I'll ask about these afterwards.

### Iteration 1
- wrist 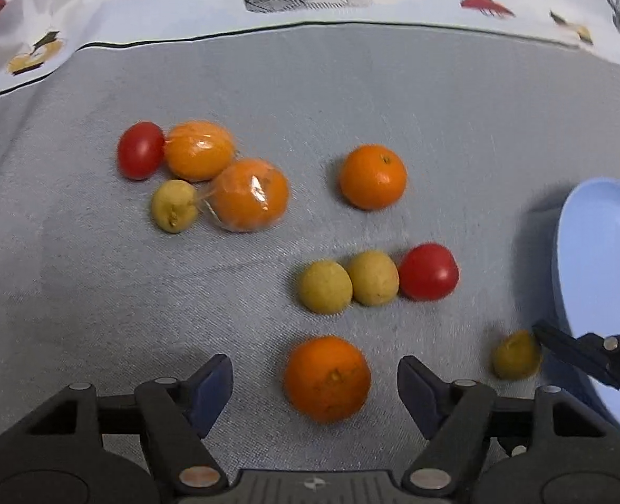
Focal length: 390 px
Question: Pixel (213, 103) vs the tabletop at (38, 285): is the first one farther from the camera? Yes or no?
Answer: Yes.

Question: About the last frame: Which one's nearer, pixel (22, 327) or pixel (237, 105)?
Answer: Pixel (22, 327).


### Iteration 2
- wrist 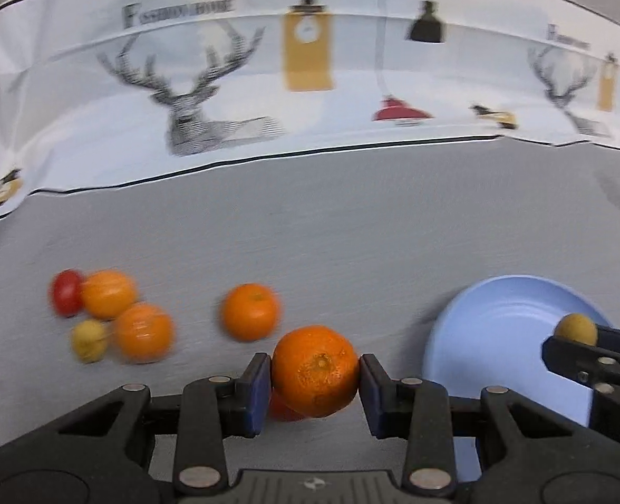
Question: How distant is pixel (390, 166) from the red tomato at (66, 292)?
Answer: 0.320 meters.

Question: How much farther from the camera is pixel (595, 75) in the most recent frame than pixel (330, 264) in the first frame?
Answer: 0.362 meters.


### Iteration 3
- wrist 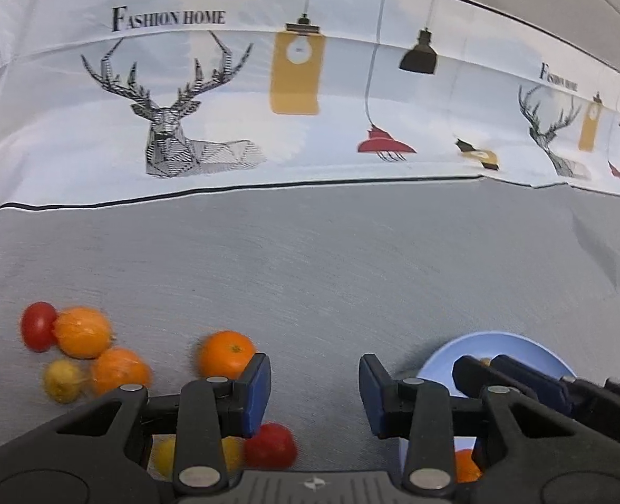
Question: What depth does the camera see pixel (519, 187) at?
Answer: 0.487 meters.

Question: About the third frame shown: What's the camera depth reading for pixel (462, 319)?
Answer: 0.326 meters.

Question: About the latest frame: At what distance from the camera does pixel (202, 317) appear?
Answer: 0.278 meters.

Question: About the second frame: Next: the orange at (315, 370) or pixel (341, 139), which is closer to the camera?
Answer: The orange at (315, 370).

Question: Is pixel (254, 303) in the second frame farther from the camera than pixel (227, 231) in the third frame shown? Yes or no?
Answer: No.

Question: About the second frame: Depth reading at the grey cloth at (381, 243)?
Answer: 0.327 meters.

